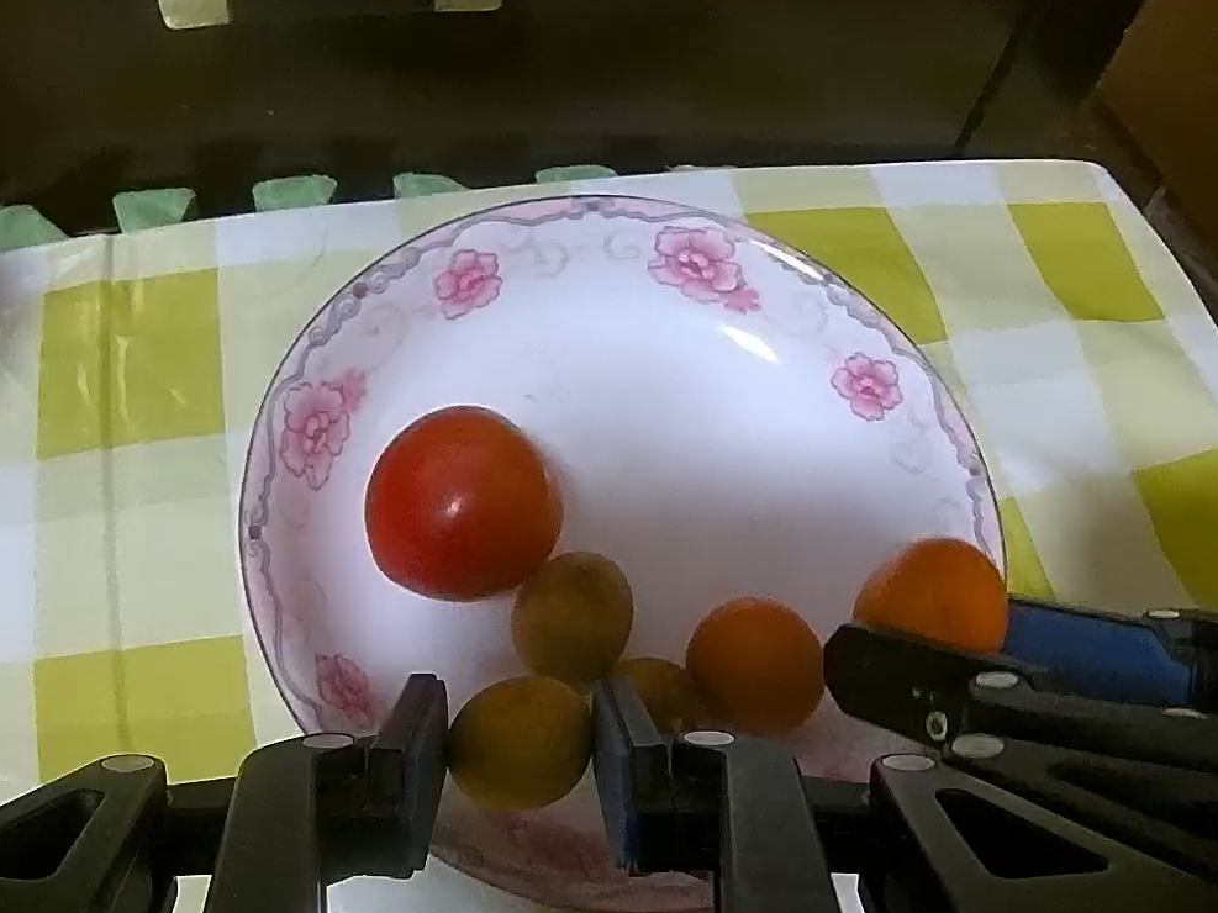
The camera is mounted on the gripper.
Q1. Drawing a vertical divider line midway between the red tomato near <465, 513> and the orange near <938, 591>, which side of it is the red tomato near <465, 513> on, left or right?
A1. left

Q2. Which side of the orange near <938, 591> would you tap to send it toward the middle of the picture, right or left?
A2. right

